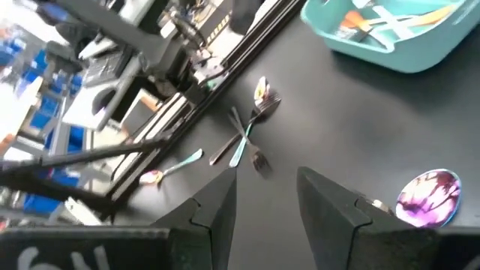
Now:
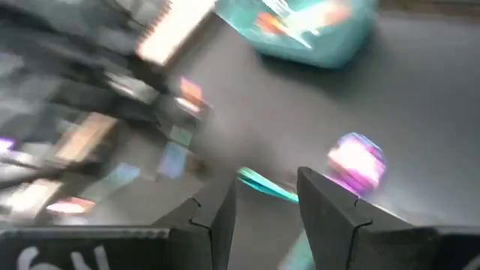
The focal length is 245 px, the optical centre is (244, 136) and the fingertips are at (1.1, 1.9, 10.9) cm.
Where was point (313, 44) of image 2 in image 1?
[393, 47]
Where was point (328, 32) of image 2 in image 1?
[416, 36]
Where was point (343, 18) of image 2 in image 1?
[438, 21]
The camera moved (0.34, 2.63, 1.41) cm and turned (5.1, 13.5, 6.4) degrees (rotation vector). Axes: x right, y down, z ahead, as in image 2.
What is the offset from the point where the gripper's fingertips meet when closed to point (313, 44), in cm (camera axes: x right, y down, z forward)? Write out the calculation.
Same point in image 1: (393, 47)
Lens distortion: small
With the camera's turn undone = (393, 47) rotated by (-5.1, -13.5, -6.4) degrees = (312, 67)
Shift in y = 67 - 44 = 23 px
Pixels from centre = 67 - 136 = -69 px
Depth = (focal length × move down - pixels from centre × move ahead) / shift = (245 × 2.63 - (-69) × 1.41) / 23 = (644.35 - (-97.29)) / 23 = 741.64 / 23 = 32.2 cm
Right of the camera = (x - centre x) × depth / focal length = (313 - 244) × 32.2 / 245 = 9.1 cm
Down from the camera = (y - centre y) × depth / focal length = (44 - 136) × 32.2 / 245 = -12.1 cm
Offset = (right, down, depth) - fingertips = (9.1, -12.1, 32.2) - (1.1, 1.9, 10.9) = (8.0, -14.0, 21.3) cm
Between the fingers? no
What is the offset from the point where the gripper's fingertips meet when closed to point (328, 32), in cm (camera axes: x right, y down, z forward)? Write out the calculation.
Same point in image 1: (416, 36)
Lens distortion: small
With the camera's turn undone = (416, 36) rotated by (-5.1, -13.5, -6.4) degrees = (328, 58)
Shift in y = 58 - 32 = 26 px
Pixels from centre = 58 - 136 = -78 px
Depth = (focal length × move down - pixels from centre × move ahead) / shift = (245 × 2.63 - (-78) × 1.41) / 26 = (644.35 - (-109.98)) / 26 = 754.33 / 26 = 29.0 cm
Right of the camera ≈ 10.1 cm
Down from the camera ≈ -12.4 cm
Offset = (right, down, depth) - fingertips = (10.1, -12.4, 29.0) - (1.1, 1.9, 10.9) = (9.0, -14.3, 18.1) cm
Between the fingers? no
